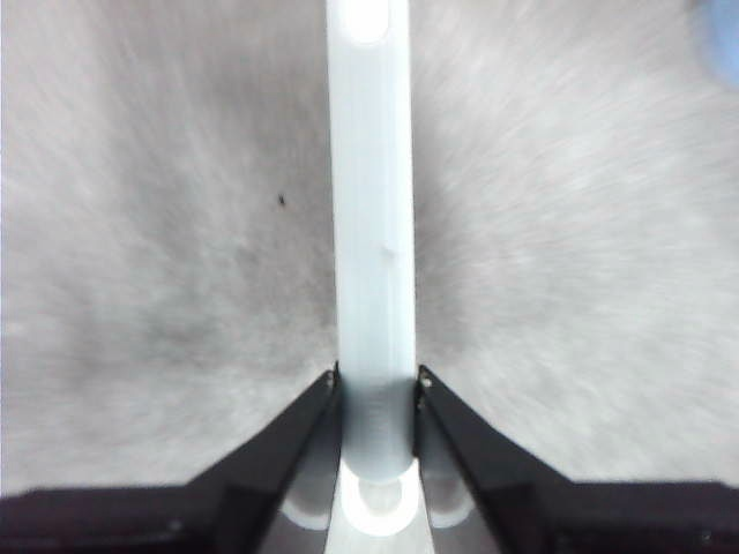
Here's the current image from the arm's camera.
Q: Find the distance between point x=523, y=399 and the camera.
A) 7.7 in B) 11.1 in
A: A)
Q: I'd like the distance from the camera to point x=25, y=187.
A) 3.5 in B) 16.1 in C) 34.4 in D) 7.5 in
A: D)
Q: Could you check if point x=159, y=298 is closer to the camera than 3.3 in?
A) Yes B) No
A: B)
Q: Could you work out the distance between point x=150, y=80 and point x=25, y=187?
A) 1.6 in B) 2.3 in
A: B)
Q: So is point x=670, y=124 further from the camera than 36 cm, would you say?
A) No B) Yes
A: A)
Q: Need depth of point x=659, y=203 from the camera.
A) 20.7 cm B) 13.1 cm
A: A)
